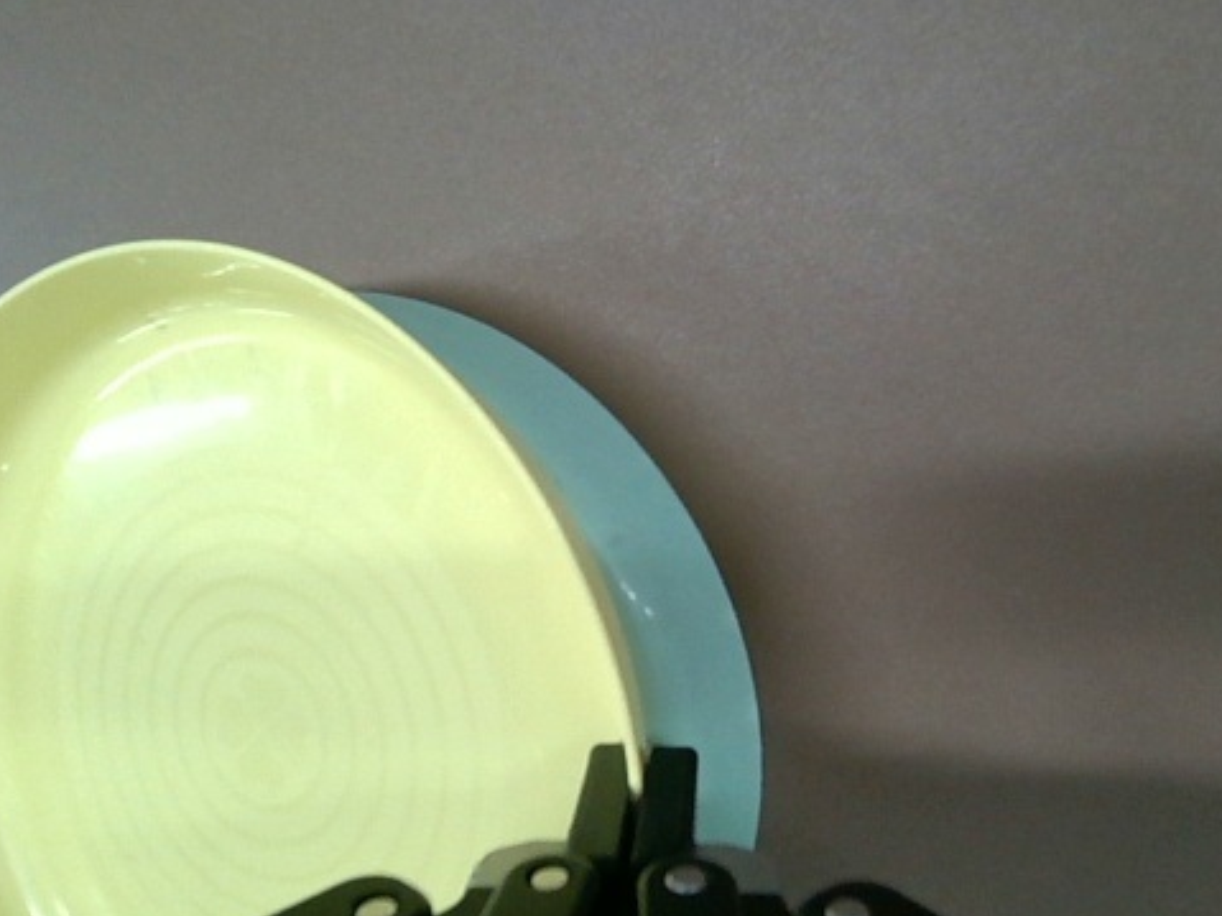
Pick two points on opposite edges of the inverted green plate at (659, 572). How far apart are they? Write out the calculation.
True span ≈ 10.6 cm
Opposite edges: (471, 317), (761, 776)
Apparent span = √((761 - 471)² + (776 - 317)²) = 543 px
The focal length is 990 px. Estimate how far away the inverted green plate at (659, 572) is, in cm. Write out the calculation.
Depth = focal length × true span / apparent span = 990 × 10.6 / 543 = 19.3 cm
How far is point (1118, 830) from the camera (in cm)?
17.2
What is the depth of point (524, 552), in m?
0.178
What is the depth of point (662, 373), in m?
0.191
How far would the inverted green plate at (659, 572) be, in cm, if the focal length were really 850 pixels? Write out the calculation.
Depth = focal length × true span / apparent span = 850 × 10.6 / 543 = 16.6 cm
